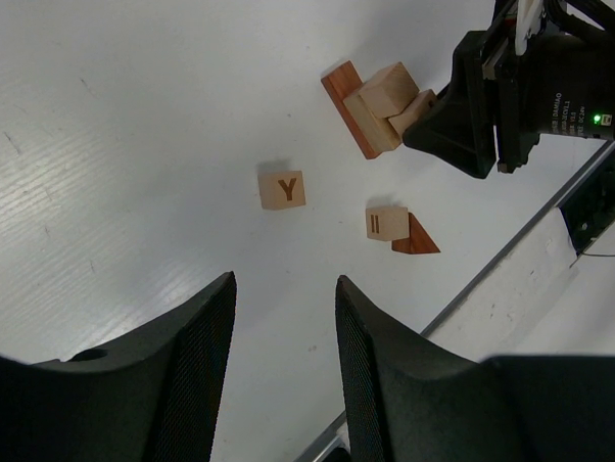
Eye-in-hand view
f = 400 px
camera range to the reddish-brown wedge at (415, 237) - 40.0cm
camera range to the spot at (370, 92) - 32.4cm
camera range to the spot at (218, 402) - 12.3cm
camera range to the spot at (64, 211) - 28.9cm
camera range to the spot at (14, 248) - 27.8cm
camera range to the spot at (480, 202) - 47.7cm
